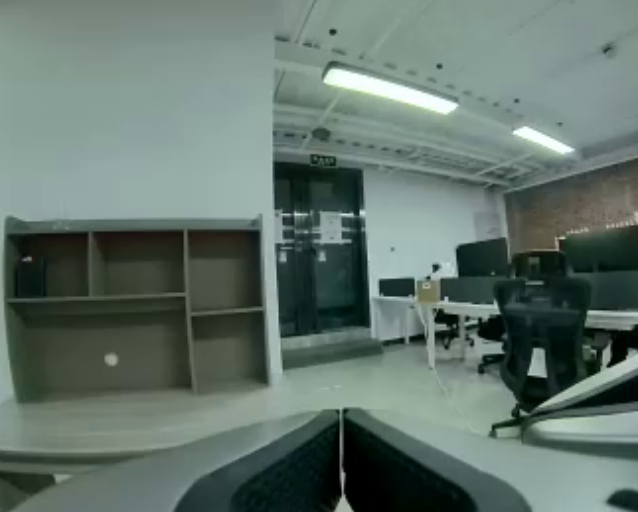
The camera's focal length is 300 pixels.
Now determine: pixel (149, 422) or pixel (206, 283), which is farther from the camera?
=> pixel (206, 283)
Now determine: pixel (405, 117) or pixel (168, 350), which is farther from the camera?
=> pixel (405, 117)
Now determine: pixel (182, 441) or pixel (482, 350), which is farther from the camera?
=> pixel (482, 350)
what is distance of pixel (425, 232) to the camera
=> approx. 4.567 m
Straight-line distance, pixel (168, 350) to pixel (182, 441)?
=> approx. 0.448 m
